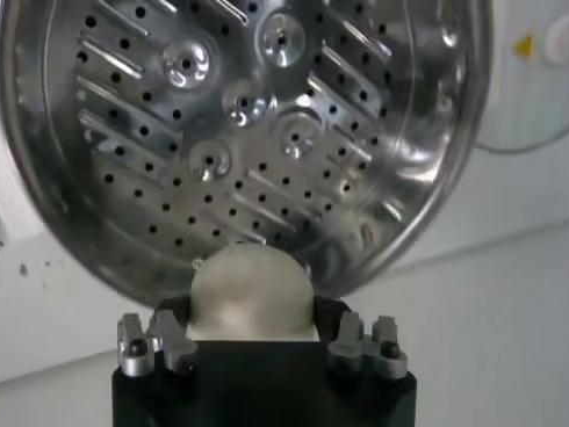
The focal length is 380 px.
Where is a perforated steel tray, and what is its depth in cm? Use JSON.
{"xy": [217, 122], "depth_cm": 29.4}
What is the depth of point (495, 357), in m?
0.41
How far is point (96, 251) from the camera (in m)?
0.25
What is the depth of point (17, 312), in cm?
48.4
